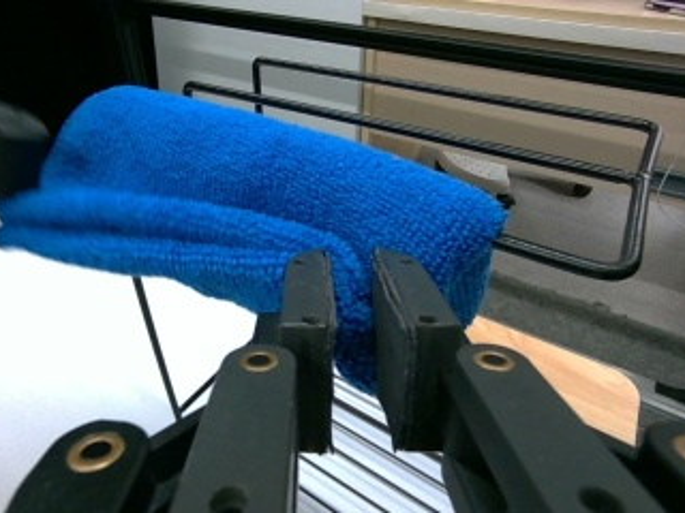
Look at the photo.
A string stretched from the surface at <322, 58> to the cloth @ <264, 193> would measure 148 cm.
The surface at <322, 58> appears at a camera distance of 146 cm.
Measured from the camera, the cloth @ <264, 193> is 12 cm away.
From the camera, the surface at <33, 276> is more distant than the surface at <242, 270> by 39 cm.
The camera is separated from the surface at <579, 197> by 188 cm.
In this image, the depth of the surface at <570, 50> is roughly 112 cm.
